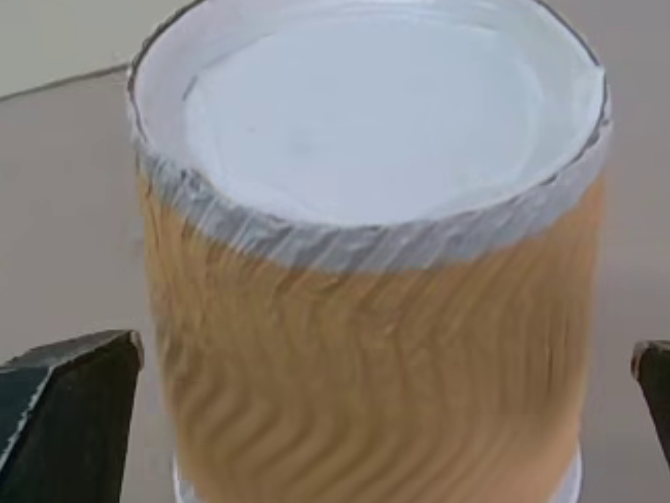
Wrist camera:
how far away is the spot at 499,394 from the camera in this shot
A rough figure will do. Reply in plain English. It's 10 centimeters away.
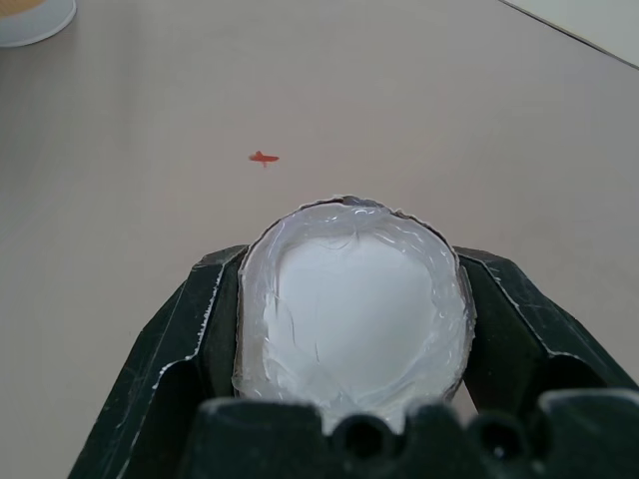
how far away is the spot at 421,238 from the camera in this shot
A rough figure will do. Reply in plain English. It's 9 centimeters away.
